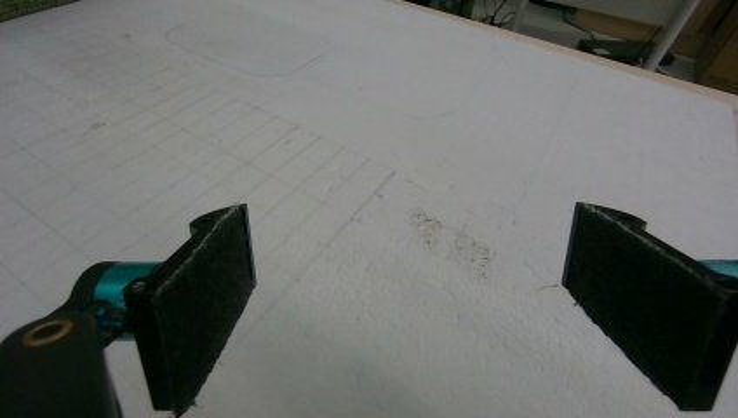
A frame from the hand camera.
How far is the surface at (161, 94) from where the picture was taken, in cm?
27.9 cm
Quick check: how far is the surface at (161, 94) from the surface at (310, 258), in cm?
19.0 cm
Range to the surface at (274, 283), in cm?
17.8 cm
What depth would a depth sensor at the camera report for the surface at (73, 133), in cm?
24.3 cm
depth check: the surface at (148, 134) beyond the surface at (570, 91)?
No
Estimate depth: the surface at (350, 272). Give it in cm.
18.5 cm
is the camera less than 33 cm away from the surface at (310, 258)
Yes
